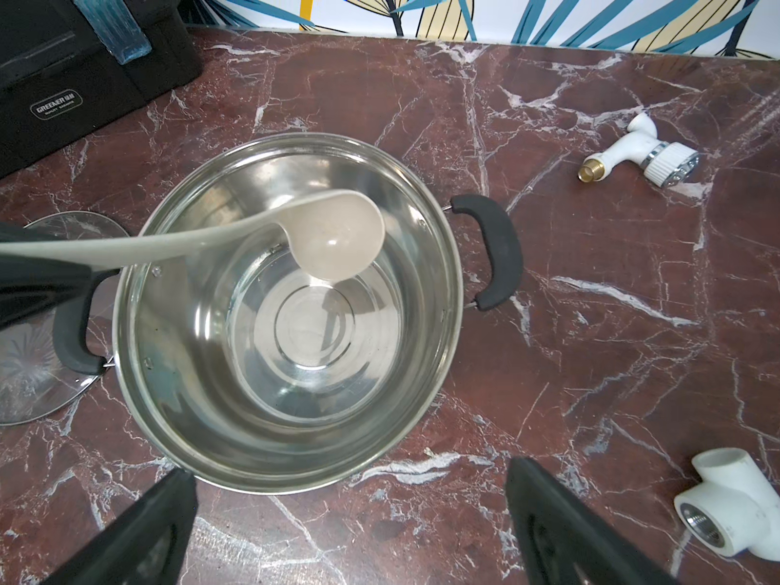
lateral correction for the pot near (x=280, y=372) ... Left.
Gripper-view vertical move to the white tap fitting near (x=667, y=161) ... Up.
the spoon near (x=332, y=222) distance from viewpoint ... 28.2 centimeters.
the spoon near (x=332, y=222) left-right relation to gripper ... Left.
